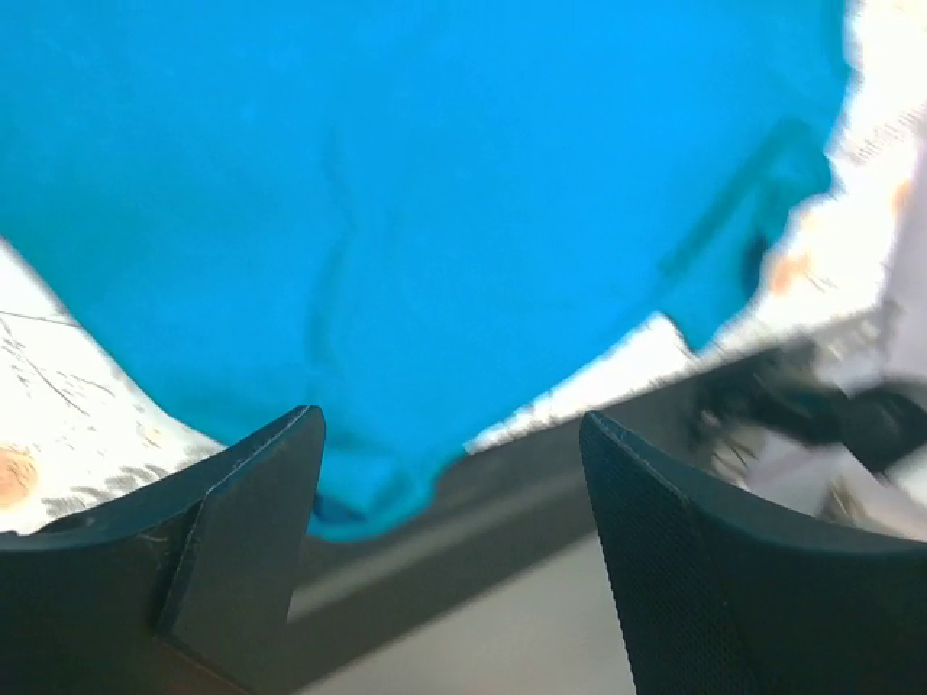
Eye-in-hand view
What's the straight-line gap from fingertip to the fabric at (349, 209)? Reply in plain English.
Estimated at 14.7 centimeters.
